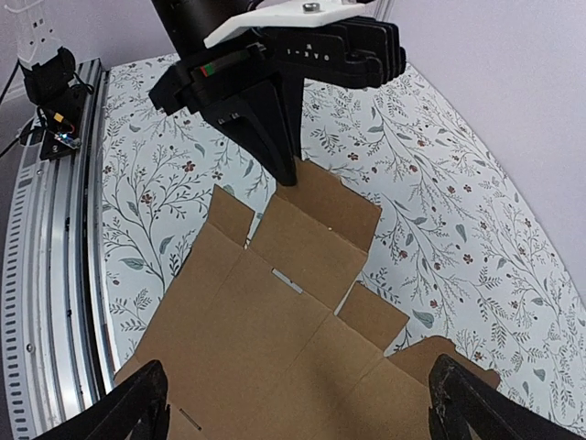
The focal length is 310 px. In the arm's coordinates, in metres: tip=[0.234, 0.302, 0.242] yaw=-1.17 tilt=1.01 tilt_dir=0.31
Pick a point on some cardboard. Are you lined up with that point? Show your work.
Cardboard: at (276, 313)
Where the gripper would land if it went straight down: (269, 390)
Offset right in the image ≈ 0.003 m
Offset up in the image ≈ 0.061 m
Image right, in the arm's axes = (cos(yaw), sin(yaw)) = (cos(-1.17), sin(-1.17)) = (0.390, -0.921)
Image up, in the arm's axes = (-sin(yaw), cos(yaw)) = (0.921, 0.390)
Move = offset right × image right + offset up × image up = 0.003 × (0.390, -0.921) + 0.061 × (0.921, 0.390) = (0.057, 0.021) m
New position = tip + move = (0.234, 0.302) + (0.057, 0.021) = (0.291, 0.323) m
Length of the move = √(0.057² + 0.021²) = 0.061 m
Lined up (within 0.02 m)? 0.061 ≥ 0.02, so no
